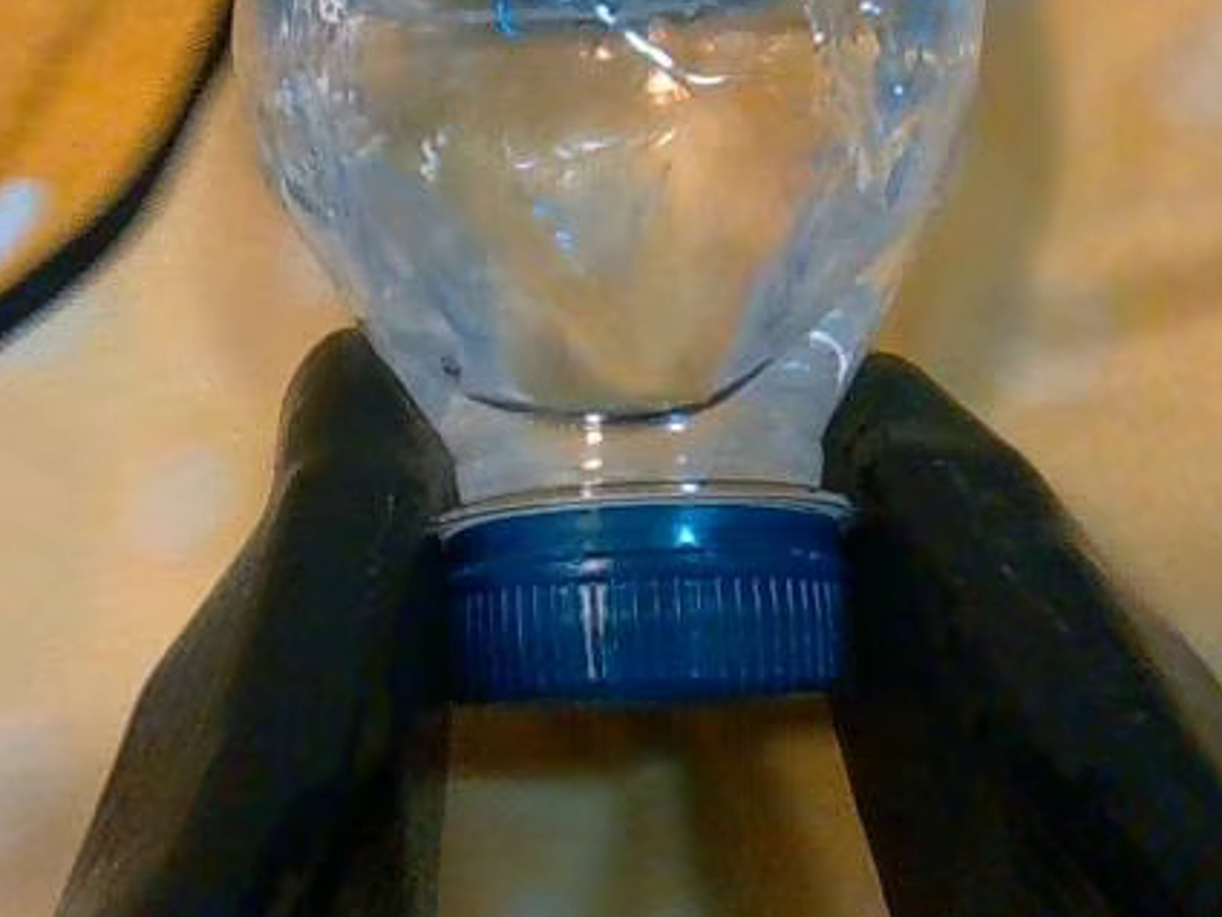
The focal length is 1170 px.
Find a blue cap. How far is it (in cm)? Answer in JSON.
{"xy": [644, 592], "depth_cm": 7.5}
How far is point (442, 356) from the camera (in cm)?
9.1
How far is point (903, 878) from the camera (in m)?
0.075
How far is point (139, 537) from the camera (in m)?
0.099
